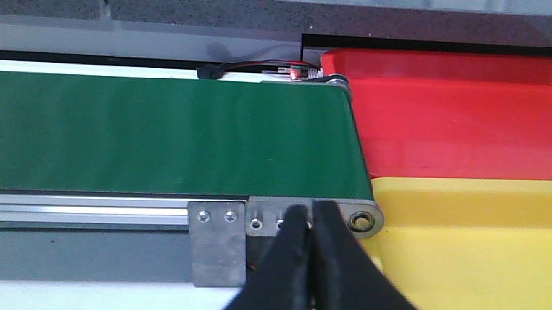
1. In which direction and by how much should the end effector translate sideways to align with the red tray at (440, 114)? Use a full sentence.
Laterally, the red tray at (440, 114) lies away from the gripper tips by 147mm to the right.
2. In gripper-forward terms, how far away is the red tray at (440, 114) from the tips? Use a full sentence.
Looking down the gripper's axis, the fingertips are behind the red tray at (440, 114) by 396mm.
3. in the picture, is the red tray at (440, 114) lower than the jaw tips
No.
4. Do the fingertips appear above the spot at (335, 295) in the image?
Yes.
